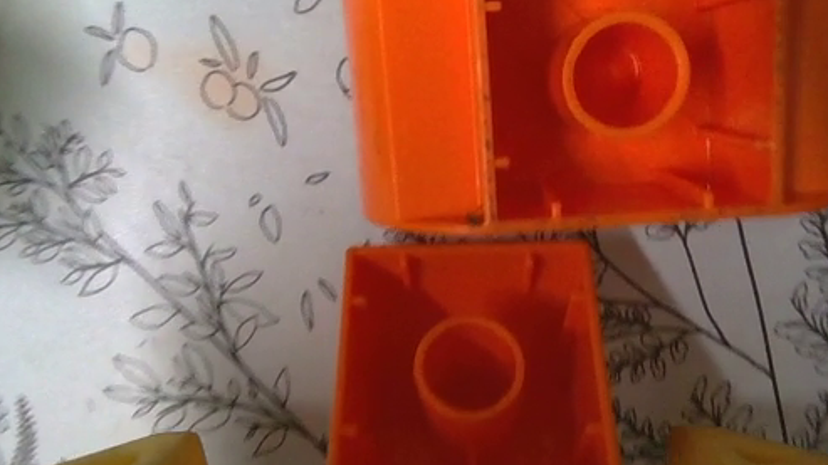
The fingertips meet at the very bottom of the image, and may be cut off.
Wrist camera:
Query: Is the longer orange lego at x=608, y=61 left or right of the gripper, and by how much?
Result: Around 1.9 cm right.
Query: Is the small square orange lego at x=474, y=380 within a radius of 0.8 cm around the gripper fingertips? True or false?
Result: false
